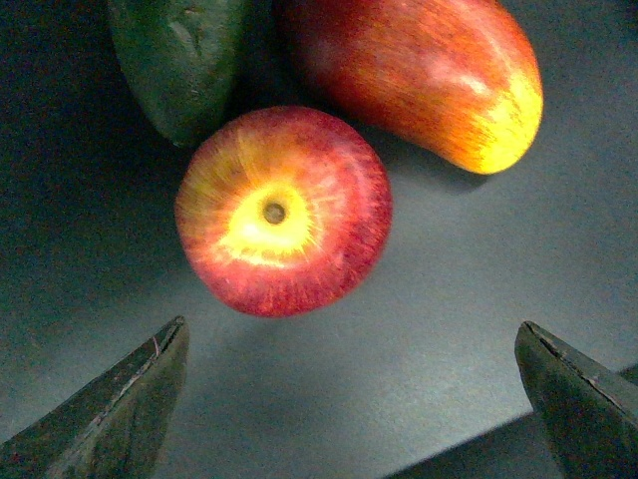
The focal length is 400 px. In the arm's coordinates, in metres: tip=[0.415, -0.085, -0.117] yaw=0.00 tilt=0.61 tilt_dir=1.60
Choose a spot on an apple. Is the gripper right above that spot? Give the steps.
Apple: at (284, 212)
Where the gripper would land: (337, 305)
Error right in the picture: about -0.020 m
Error up in the picture: about 0.035 m
Picture right, in the arm's axes = (cos(yaw), sin(yaw)) = (cos(0.00), sin(0.00)) = (1.000, 0.000)
Picture up, in the arm's axes = (-sin(yaw), cos(yaw)) = (0.000, 1.000)
Move = error right * picture right + error up * picture up = -0.020 * (1.000, 0.000) + 0.035 * (0.000, 1.000) = (-0.020, 0.035) m
Target = tip + move = (0.415, -0.085) + (-0.020, 0.035) = (0.395, -0.050) m
Length of the move = sqrt((-0.020)^2 + 0.035^2) = 0.040 m
Lined up (within 0.02 m)? 0.040 >= 0.02, so no
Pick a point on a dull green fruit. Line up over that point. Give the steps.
Dull green fruit: at (180, 60)
Where the gripper would land: (337, 305)
Error right in the picture: about -0.062 m
Error up in the picture: about 0.094 m
Picture right, in the arm's axes = (cos(yaw), sin(yaw)) = (cos(0.00), sin(0.00)) = (1.000, 0.000)
Picture up, in the arm's axes = (-sin(yaw), cos(yaw)) = (0.000, 1.000)
Move = error right * picture right + error up * picture up = -0.062 * (1.000, 0.000) + 0.094 * (0.000, 1.000) = (-0.062, 0.094) m
Target = tip + move = (0.415, -0.085) + (-0.062, 0.094) = (0.353, 0.009) m
Length of the move = sqrt((-0.062)^2 + 0.094^2) = 0.113 m
Lined up before moving (within 0.02 m)? 0.113 >= 0.02, so no
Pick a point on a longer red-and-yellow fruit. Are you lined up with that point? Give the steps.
Longer red-and-yellow fruit: at (419, 70)
Where the gripper would land: (337, 305)
Error right in the picture: about 0.027 m
Error up in the picture: about 0.089 m
Picture right, in the arm's axes = (cos(yaw), sin(yaw)) = (cos(0.00), sin(0.00)) = (1.000, 0.000)
Picture up, in the arm's axes = (-sin(yaw), cos(yaw)) = (0.000, 1.000)
Move = error right * picture right + error up * picture up = 0.027 * (1.000, 0.000) + 0.089 * (0.000, 1.000) = (0.027, 0.089) m
Target = tip + move = (0.415, -0.085) + (0.027, 0.089) = (0.442, 0.004) m
Length of the move = sqrt(0.027^2 + 0.089^2) = 0.093 m
Lined up (within 0.02 m)? 0.093 >= 0.02, so no
